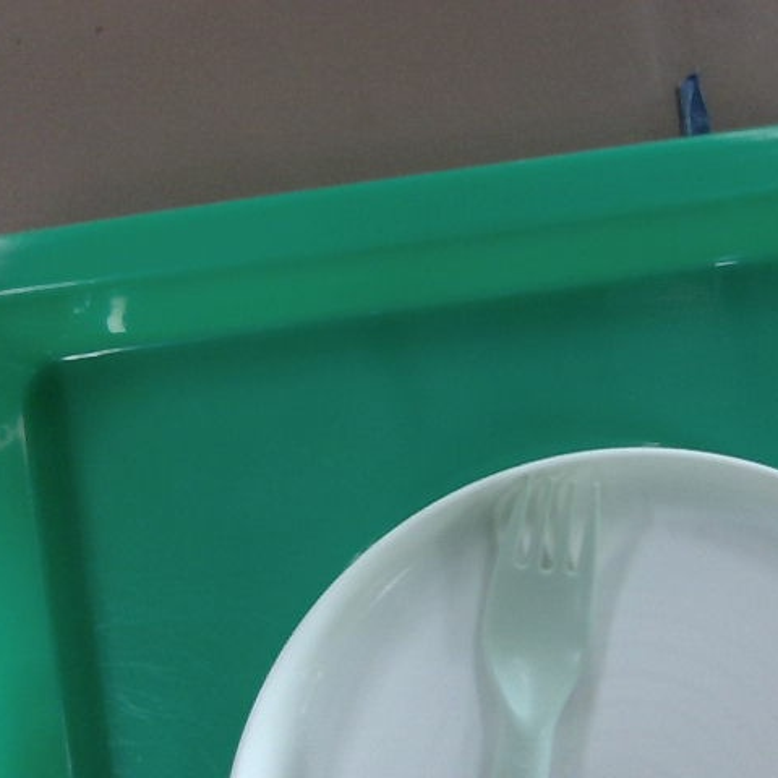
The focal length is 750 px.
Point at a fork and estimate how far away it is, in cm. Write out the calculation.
Position in the image: (540, 595)
Edges: (482, 622), (588, 631)
Span in the image = sqrt((588 - 482)^2 + (631 - 622)^2) = 106 px
Real span ≈ 2.6 cm
Depth = focal length * real span / span in the image = 750 * 2.6 / 106 = 18.4 cm
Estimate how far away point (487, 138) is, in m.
0.196
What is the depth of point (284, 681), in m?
0.169
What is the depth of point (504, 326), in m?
0.193
